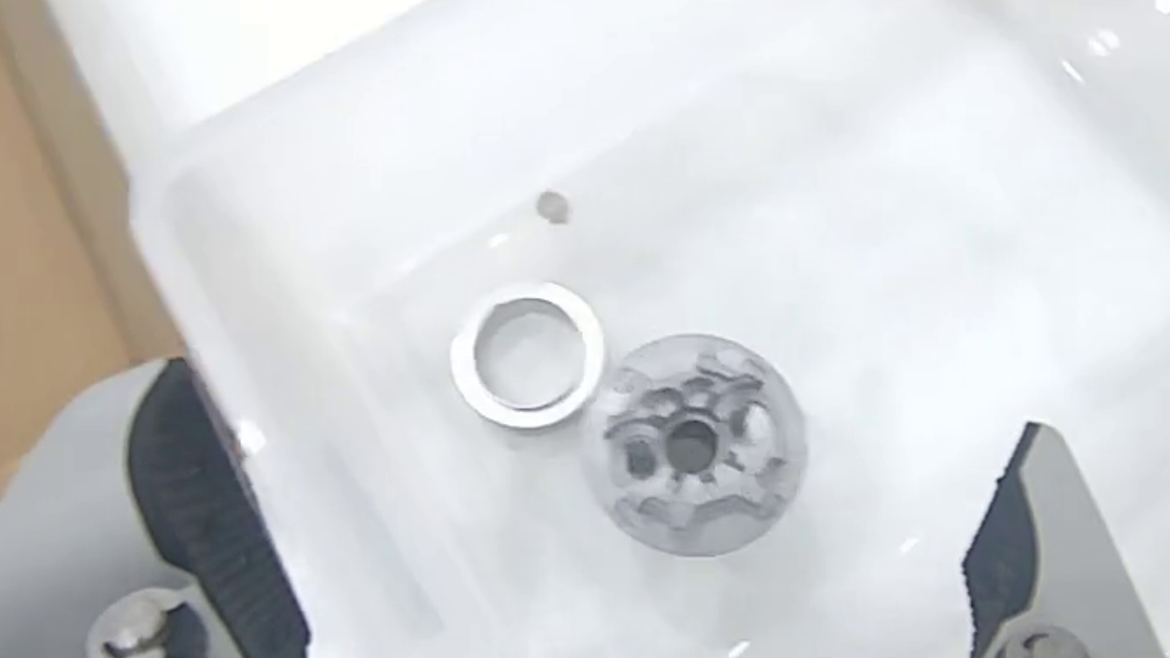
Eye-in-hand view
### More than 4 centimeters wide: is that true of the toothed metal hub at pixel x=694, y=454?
yes

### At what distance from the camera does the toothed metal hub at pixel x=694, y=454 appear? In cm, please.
I'd say 21.4 centimeters.

